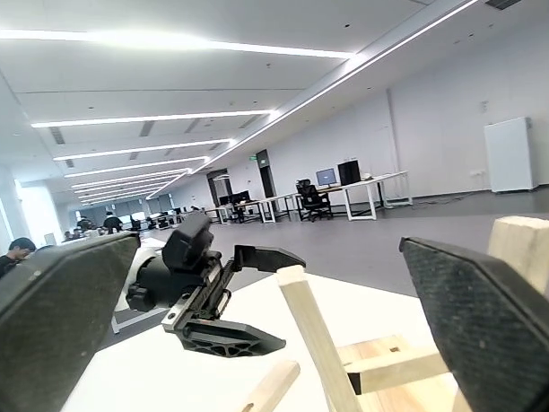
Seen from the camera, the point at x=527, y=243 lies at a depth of 119 mm.
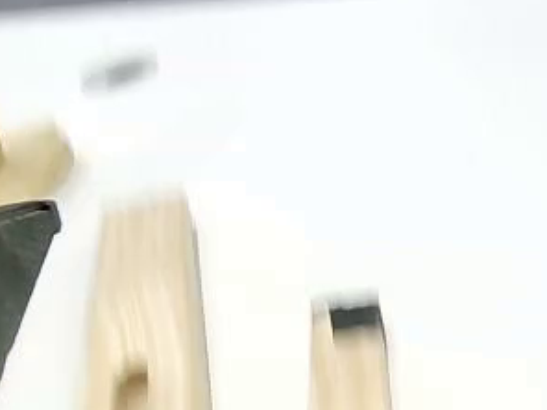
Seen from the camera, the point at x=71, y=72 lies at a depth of 428 mm.
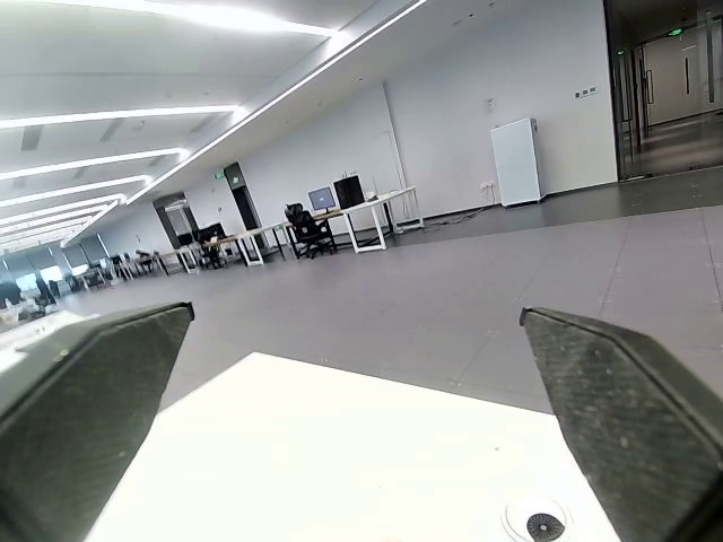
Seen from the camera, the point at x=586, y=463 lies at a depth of 71 mm.
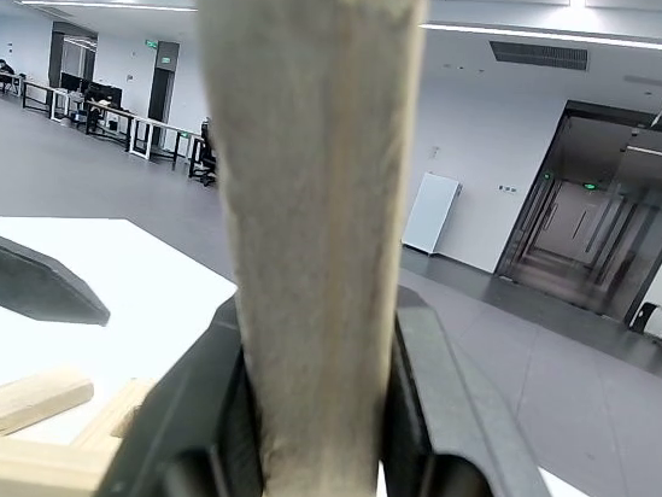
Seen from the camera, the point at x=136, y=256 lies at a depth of 619 mm.
